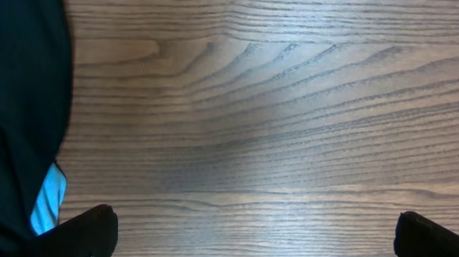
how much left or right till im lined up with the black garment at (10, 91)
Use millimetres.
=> My estimate is 166 millimetres left.
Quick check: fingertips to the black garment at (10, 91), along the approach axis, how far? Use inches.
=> Approx. 4.4 inches.
